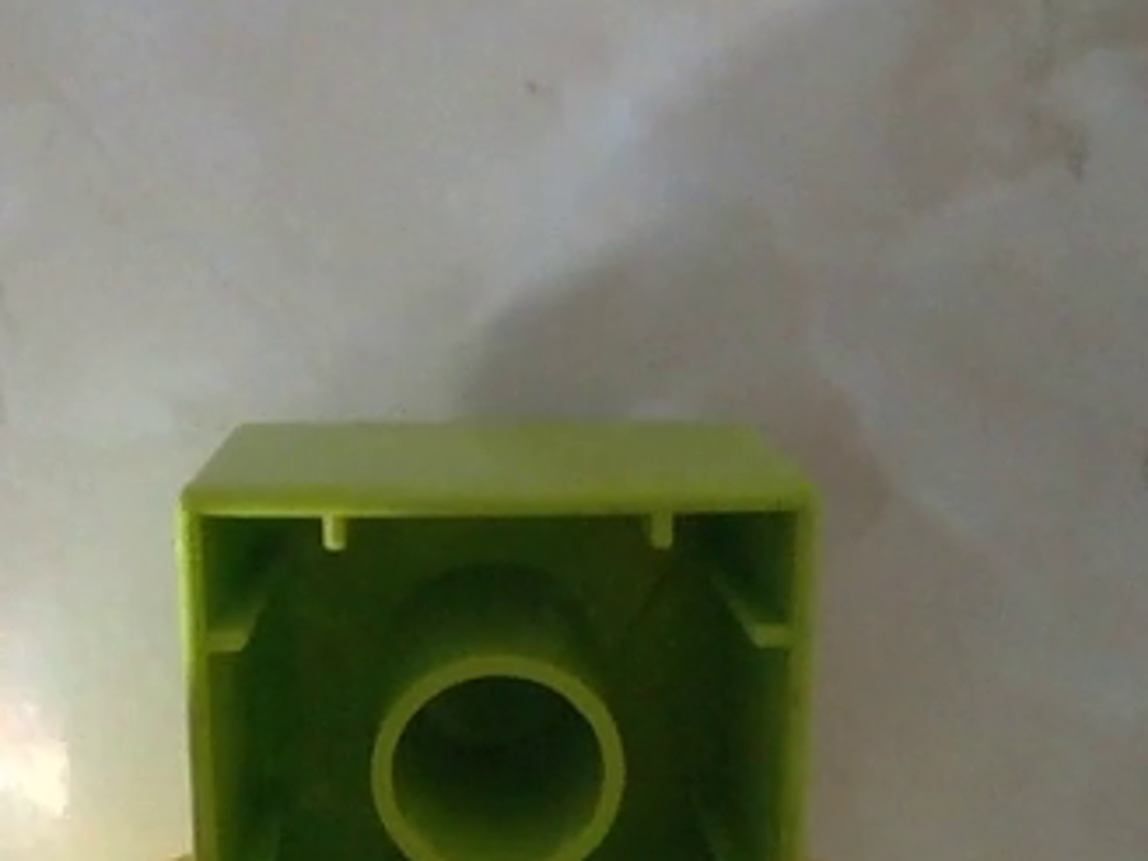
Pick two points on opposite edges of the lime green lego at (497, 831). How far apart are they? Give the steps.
True size ≈ 3.1 cm
Opposite edges: (197, 831), (796, 831)
Size in pixels = 796 - 197 = 599 px
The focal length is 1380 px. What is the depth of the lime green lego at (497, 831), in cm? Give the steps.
Distance = focal length · true size / size in pixels = 1380 · 3.1 / 599 = 7.1 cm
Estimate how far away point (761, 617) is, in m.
0.071
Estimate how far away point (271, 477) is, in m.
0.073
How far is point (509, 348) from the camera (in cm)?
9.2
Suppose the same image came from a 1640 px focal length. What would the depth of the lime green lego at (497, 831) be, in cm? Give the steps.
Distance = focal length · true size / size in pixels = 1640 · 3.1 / 599 = 8.5 cm
